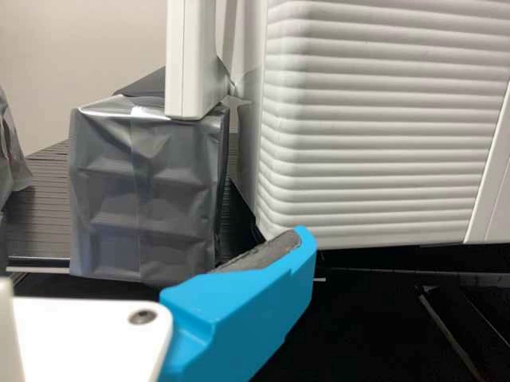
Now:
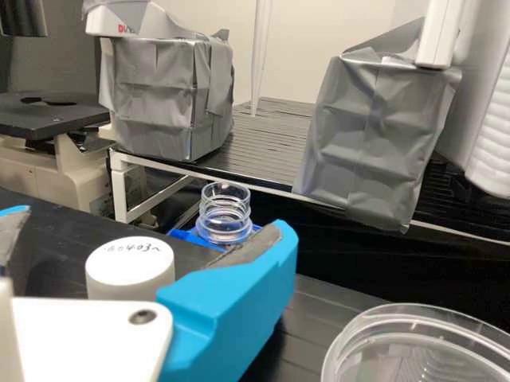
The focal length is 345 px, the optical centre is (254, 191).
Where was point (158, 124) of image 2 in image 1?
out of view
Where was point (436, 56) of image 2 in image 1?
[183, 109]
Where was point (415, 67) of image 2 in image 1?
[169, 118]
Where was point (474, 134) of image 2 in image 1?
[256, 181]
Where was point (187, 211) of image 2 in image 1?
out of view
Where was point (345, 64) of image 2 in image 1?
[88, 119]
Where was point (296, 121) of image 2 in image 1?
hidden
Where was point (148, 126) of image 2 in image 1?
out of view
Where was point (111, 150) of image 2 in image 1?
out of view
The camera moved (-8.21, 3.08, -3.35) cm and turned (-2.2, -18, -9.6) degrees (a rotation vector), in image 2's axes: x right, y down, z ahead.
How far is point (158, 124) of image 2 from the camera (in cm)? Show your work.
In image 1: out of view, so can't triangulate
Depth by eye: about 33.9 cm
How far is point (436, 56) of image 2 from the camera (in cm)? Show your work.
In image 1: (183, 109)
Lens distortion: small
Without the rotation = (183, 109) rotated by (2.2, 18, 9.6) degrees = (308, 94)
Shift in x = 308 - 436 = -128 px
Pixels from centre = 308 - 254 = 54 px
Depth = (focal length * move right - pixels from centre * move ahead) / shift = (345 * (-8.21) - 54 * (-3.35)) / (-128) = (-2832.45 - (-180.9)) / (-128) = -2651.55 / (-128) = 20.7 cm
